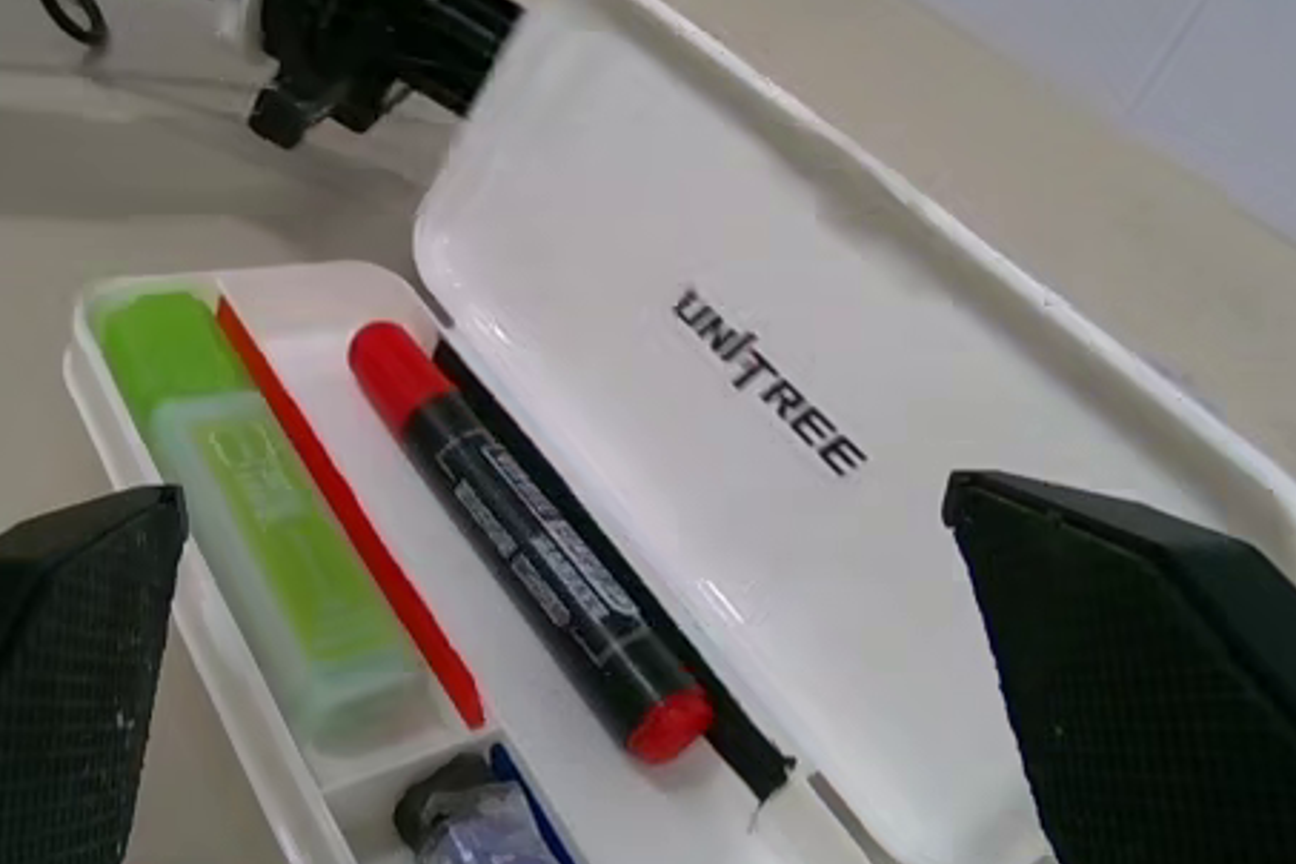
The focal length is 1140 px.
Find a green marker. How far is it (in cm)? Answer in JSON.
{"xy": [339, 659], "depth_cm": 19.6}
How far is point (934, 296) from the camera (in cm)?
22.0
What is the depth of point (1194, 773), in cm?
6.9
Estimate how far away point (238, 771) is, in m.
0.209
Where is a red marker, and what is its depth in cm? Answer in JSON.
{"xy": [630, 679], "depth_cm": 21.1}
